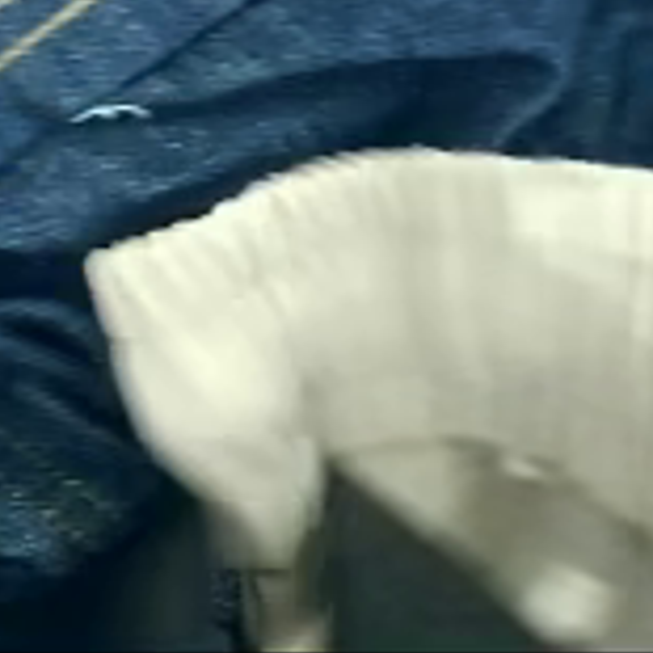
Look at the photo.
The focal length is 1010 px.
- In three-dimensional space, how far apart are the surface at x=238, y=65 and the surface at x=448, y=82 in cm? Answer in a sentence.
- In the real scene, the surface at x=238, y=65 and the surface at x=448, y=82 are separated by 4 cm, point to point.
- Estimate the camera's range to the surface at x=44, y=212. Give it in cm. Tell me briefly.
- The depth of the surface at x=44, y=212 is 15 cm.
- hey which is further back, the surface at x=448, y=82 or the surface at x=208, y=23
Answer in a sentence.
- Seen from the camera, of the surface at x=448, y=82 and the surface at x=208, y=23 the further one is the surface at x=448, y=82.
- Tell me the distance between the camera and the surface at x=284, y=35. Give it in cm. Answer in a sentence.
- The range from the camera to the surface at x=284, y=35 is 17 cm.
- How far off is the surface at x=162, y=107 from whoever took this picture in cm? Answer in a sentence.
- Relative to the camera, the surface at x=162, y=107 sits at a depth of 16 cm.
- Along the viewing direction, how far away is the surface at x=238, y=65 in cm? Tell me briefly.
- The surface at x=238, y=65 sits 16 cm from the camera.
